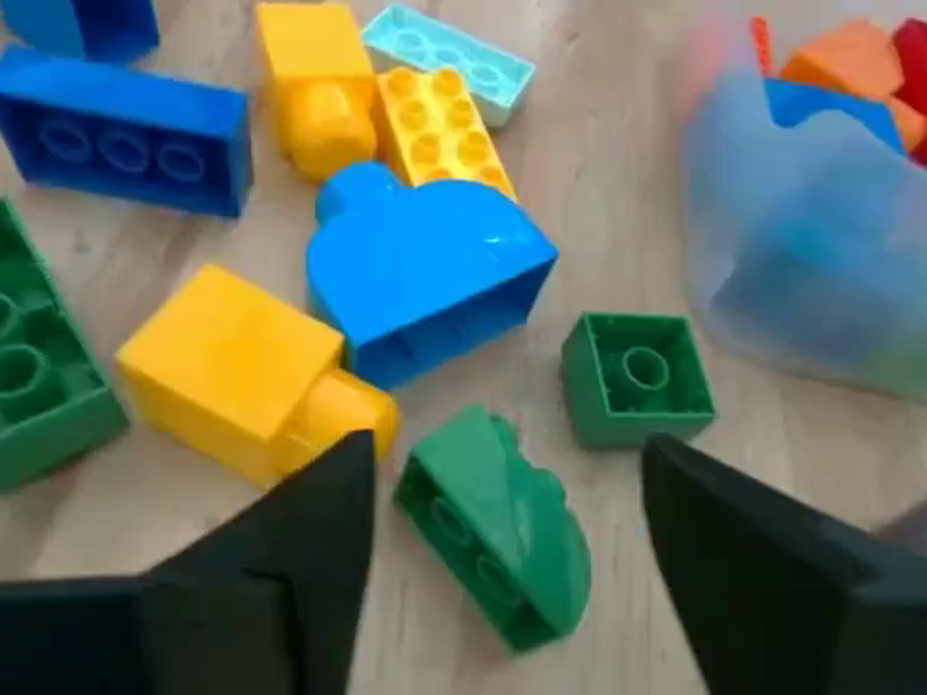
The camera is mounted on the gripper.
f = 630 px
If the gripper shifted slightly right, as seen from its camera, would its distance to the yellow brick located at (238, 377) become larger or smaller? Larger
If a sheet were pulled sideways across the picture so it covered the rounded green brick located at (499, 522) before the small green square brick located at (640, 371), which side would it come from, right or left? Left
Panning a tight window horizontally from the yellow brick located at (238, 377) toward the small green square brick located at (640, 371): is that a pan to the left or right? Right
If a gradient fades the image to black at its top edge, which of the yellow brick located at (238, 377) or the blue brick located at (421, 261) would be dimmed more? The blue brick
